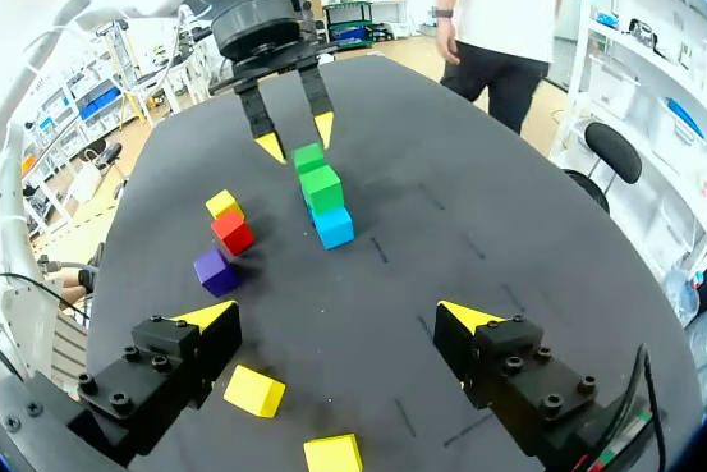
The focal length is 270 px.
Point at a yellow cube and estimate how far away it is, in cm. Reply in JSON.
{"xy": [252, 392], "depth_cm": 14.4}
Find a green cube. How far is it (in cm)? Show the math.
Position in the image: (320, 182)
Endpoints: (314, 169), (331, 210)
Size in pixels = √((331 - 314)² + (210 - 169)²) = 44 px
Actual size ≈ 4.1 cm
Depth = focal length × actual size / size in pixels = 270 × 4.1 / 44 = 25.2 cm
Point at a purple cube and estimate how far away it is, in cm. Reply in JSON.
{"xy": [212, 267], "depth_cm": 22.0}
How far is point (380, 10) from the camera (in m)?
3.522
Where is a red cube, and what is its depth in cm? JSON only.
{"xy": [229, 227], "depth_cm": 25.2}
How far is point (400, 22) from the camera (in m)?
3.790
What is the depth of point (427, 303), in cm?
20.9
